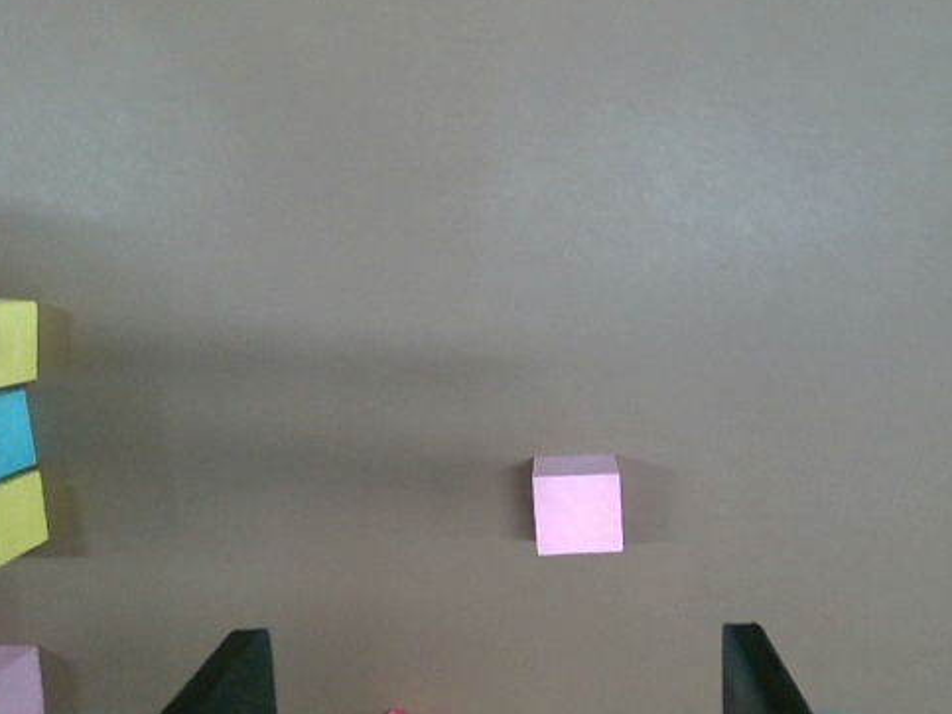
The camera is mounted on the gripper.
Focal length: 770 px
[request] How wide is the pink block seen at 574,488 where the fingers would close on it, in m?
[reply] 0.061 meters
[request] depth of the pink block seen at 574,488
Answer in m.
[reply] 0.551 meters
